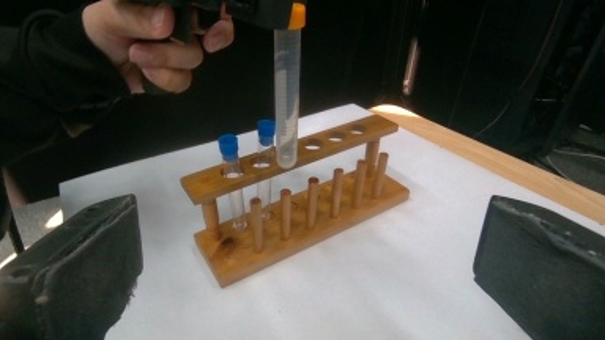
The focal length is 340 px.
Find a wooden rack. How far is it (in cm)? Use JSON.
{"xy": [315, 213], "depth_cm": 33.8}
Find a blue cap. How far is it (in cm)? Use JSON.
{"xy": [267, 123], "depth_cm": 30.0}
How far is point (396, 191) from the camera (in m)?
0.39
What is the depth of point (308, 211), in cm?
33.5
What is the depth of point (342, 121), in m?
0.58
